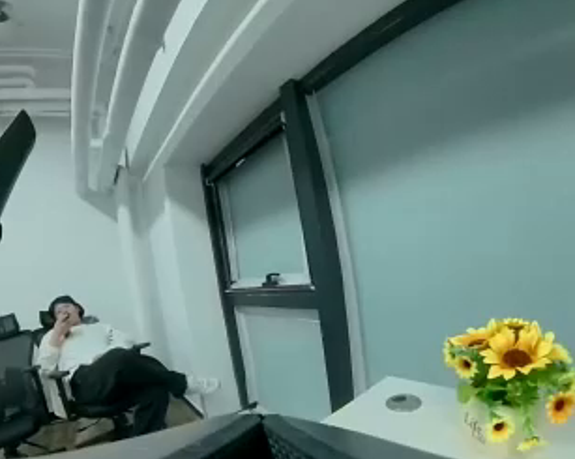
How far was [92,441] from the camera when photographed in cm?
131.9

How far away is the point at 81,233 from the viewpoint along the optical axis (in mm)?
2196

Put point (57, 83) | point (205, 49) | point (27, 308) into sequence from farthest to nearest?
point (57, 83)
point (27, 308)
point (205, 49)

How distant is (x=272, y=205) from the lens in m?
1.43

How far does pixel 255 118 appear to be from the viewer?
1.38 meters

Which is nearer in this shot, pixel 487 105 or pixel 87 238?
pixel 487 105

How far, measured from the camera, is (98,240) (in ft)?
7.46

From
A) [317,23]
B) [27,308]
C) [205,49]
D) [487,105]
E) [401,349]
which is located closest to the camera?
[487,105]

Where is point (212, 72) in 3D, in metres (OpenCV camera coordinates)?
(-0.301, -0.667, 1.115)

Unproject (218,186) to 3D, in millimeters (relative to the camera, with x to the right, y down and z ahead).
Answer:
(-450, -290, 1833)

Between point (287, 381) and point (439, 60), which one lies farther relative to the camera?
point (287, 381)

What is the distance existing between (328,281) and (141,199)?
1901mm

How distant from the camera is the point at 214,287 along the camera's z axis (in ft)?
5.80

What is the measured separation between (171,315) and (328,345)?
1.33m

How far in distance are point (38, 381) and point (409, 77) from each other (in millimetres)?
2243

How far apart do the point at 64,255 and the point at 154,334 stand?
108.9cm

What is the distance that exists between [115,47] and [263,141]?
1933 millimetres

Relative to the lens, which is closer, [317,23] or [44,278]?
[317,23]

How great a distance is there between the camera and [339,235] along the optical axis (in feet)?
3.62

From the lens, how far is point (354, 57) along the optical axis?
3.108ft

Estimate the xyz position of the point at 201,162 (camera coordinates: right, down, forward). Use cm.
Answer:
(-55.3, -44.9, 179.7)

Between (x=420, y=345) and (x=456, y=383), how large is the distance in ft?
0.56

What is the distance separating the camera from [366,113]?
3.224 ft
